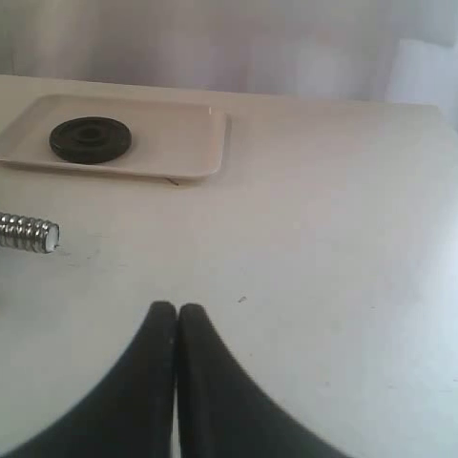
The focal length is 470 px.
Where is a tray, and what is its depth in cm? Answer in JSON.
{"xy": [170, 143], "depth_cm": 55.3}
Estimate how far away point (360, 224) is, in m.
0.42
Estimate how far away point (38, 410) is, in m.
0.27
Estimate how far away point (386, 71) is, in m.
0.66
